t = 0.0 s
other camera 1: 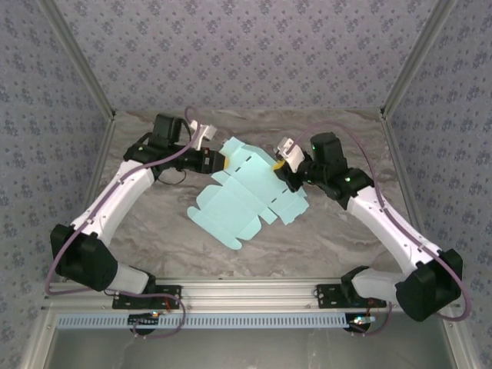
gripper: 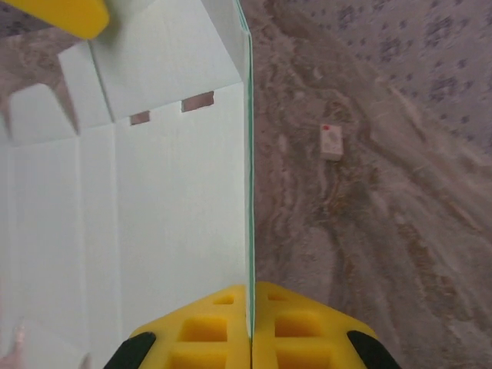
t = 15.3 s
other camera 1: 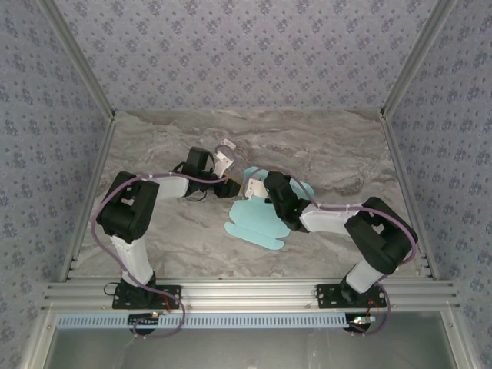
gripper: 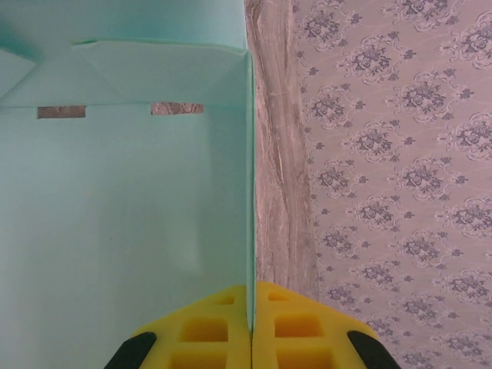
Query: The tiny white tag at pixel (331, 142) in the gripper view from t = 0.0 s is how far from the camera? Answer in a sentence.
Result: From the lens, the tiny white tag at pixel (331, 142) in the gripper view from t = 0.0 s is about 0.429 m away.
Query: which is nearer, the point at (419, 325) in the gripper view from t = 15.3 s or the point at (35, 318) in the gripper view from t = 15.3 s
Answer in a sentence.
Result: Between the point at (419, 325) in the gripper view from t = 15.3 s and the point at (35, 318) in the gripper view from t = 15.3 s, the lens is nearest to the point at (35, 318) in the gripper view from t = 15.3 s.
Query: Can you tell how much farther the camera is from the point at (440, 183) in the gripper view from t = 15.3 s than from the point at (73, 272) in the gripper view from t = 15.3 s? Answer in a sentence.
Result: The difference in camera distance, the point at (440, 183) in the gripper view from t = 15.3 s minus the point at (73, 272) in the gripper view from t = 15.3 s, is 0.300 m.
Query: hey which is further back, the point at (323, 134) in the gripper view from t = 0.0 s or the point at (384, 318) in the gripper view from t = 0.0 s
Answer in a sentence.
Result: Of the point at (323, 134) in the gripper view from t = 0.0 s and the point at (384, 318) in the gripper view from t = 0.0 s, the more distant from the viewpoint is the point at (323, 134) in the gripper view from t = 0.0 s.
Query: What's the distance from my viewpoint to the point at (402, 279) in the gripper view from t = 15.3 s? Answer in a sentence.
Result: Seen from the camera, the point at (402, 279) in the gripper view from t = 15.3 s lies at a depth of 0.503 m.
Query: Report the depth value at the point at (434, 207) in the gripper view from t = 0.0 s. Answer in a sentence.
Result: Relative to the camera, the point at (434, 207) in the gripper view from t = 0.0 s sits at a depth of 0.401 m.
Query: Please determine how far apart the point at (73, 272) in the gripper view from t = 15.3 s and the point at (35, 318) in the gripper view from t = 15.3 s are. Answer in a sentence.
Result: The point at (73, 272) in the gripper view from t = 15.3 s and the point at (35, 318) in the gripper view from t = 15.3 s sit about 0.021 m from each other.
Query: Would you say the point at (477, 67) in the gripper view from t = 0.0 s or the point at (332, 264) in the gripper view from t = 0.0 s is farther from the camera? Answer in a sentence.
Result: Of the point at (477, 67) in the gripper view from t = 0.0 s and the point at (332, 264) in the gripper view from t = 0.0 s, the more remote from the camera is the point at (477, 67) in the gripper view from t = 0.0 s.
